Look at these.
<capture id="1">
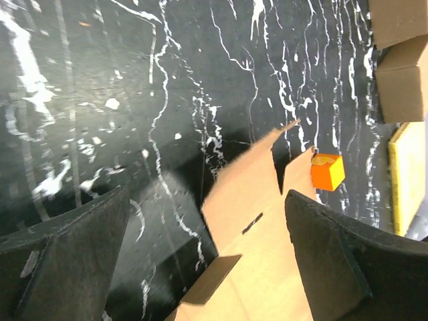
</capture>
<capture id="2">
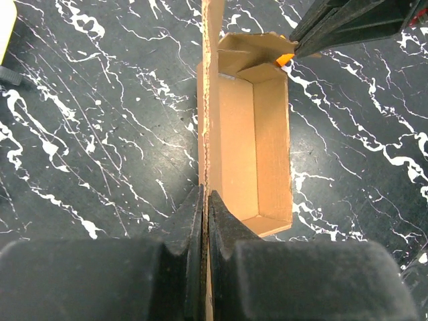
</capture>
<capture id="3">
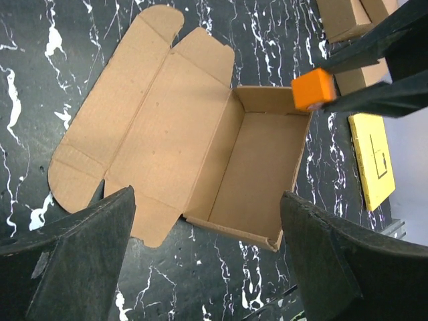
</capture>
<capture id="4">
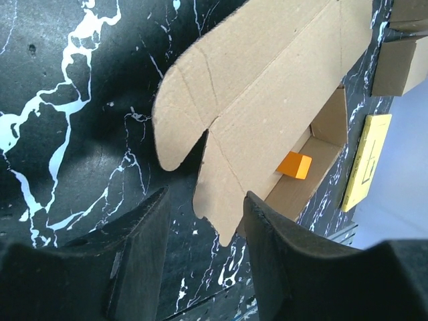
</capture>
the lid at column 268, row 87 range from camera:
179 millimetres
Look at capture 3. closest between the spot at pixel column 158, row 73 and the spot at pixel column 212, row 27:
the spot at pixel column 158, row 73
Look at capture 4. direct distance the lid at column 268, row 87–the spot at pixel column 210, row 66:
59 millimetres
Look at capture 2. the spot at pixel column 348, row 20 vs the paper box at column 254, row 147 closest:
the spot at pixel column 348, row 20
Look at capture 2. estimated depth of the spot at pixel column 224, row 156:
311 millimetres
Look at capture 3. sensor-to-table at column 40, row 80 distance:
231 millimetres
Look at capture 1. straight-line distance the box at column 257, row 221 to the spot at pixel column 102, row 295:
163 millimetres
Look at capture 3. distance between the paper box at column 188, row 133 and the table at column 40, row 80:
157 millimetres
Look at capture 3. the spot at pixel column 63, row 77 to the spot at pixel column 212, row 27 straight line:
209 millimetres
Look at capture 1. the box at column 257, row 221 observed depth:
248 millimetres
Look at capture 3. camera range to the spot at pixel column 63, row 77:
242 millimetres
